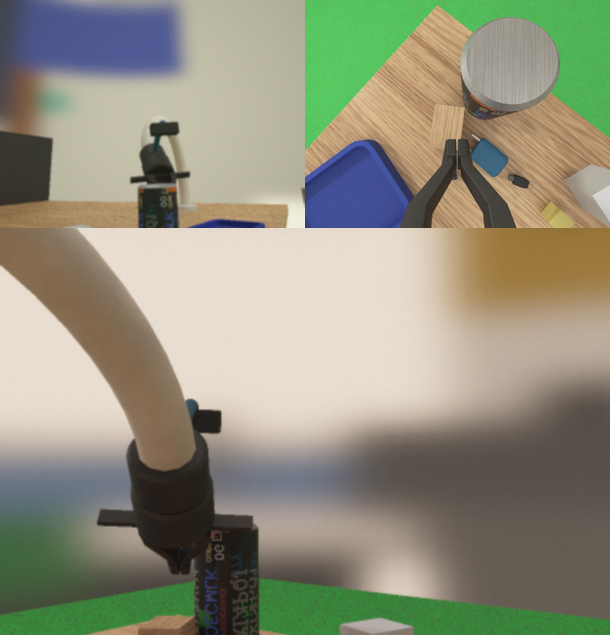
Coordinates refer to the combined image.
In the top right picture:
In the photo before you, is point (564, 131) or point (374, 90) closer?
point (564, 131)

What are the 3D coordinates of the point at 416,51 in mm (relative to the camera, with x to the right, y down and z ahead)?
(-66, -99, 225)

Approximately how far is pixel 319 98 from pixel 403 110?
4.476 feet

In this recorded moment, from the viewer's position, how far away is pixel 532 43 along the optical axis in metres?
0.091

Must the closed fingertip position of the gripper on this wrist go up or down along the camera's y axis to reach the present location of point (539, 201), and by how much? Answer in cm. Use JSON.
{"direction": "down", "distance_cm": 9.3}

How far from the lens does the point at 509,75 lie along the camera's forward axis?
0.295 ft

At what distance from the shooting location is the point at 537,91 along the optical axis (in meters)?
0.088

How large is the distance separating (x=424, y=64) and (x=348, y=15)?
4.864ft

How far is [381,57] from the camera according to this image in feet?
3.695

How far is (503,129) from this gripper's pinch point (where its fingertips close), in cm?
11.0

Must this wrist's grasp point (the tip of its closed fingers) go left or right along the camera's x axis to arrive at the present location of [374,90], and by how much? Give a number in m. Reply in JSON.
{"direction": "left", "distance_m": 0.130}

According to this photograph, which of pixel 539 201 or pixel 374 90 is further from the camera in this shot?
pixel 374 90

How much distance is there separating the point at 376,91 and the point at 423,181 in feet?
0.512

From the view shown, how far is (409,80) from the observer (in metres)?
0.221

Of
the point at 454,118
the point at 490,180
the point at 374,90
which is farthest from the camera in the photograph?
the point at 374,90

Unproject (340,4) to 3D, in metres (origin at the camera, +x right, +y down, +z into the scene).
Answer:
(-0.982, -0.925, 1.189)

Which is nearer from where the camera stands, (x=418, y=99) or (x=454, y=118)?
(x=454, y=118)

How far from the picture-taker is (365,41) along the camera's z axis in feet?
3.759

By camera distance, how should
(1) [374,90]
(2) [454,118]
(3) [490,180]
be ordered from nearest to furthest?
(2) [454,118] → (3) [490,180] → (1) [374,90]

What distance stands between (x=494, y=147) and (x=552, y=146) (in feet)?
0.288

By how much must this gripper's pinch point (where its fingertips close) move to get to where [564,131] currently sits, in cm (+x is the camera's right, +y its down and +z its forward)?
(15.3, -0.2, 8.2)

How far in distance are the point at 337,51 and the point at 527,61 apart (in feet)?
5.085

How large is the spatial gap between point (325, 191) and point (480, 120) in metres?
0.253

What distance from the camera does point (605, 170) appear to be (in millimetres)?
174

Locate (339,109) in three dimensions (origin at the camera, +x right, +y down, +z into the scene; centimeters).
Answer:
(-92.7, -3.8, 110.5)

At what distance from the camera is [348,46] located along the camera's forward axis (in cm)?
115.0

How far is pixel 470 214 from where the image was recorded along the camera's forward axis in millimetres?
199
